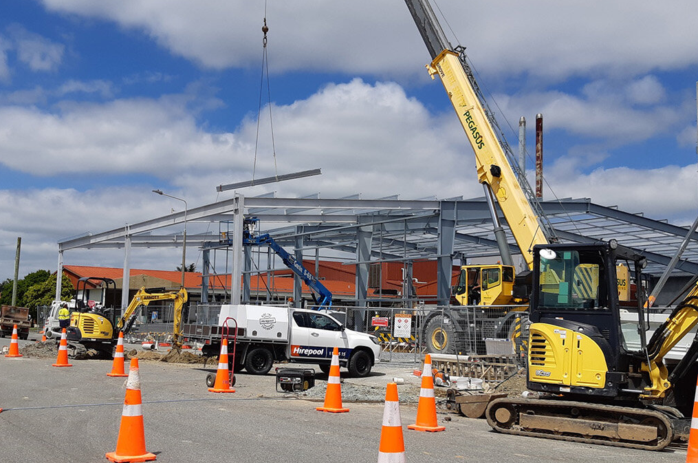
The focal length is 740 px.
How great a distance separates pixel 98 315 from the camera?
2431 centimetres

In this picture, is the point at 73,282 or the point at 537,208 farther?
the point at 73,282

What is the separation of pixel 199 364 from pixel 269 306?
16.0ft

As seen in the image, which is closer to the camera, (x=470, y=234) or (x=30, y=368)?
(x=30, y=368)

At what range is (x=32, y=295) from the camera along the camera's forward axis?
71.9 m

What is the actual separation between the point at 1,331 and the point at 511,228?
3265cm

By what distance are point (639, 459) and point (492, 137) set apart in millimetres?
11320

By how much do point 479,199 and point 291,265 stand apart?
10.6 metres

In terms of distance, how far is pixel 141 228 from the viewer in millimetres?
41242

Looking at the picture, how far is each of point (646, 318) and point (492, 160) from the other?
9028mm

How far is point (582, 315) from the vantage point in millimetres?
10290

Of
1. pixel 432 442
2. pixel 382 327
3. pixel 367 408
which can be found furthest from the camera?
pixel 382 327

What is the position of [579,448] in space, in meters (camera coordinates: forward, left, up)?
(9.54, -2.91, -2.74)

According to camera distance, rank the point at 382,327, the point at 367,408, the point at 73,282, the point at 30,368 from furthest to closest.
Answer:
1. the point at 73,282
2. the point at 382,327
3. the point at 30,368
4. the point at 367,408

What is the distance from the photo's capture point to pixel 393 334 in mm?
27365

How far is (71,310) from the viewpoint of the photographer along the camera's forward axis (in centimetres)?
2553

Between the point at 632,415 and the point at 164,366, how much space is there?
15505 millimetres

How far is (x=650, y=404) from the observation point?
9.79 m

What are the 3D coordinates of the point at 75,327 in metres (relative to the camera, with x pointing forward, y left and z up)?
(23.98, 8.99, -3.17)

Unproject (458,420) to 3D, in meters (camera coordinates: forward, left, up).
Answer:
(11.74, -1.71, -2.97)

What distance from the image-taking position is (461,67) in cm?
1959

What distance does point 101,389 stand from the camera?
47.4ft

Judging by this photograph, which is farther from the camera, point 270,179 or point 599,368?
point 270,179
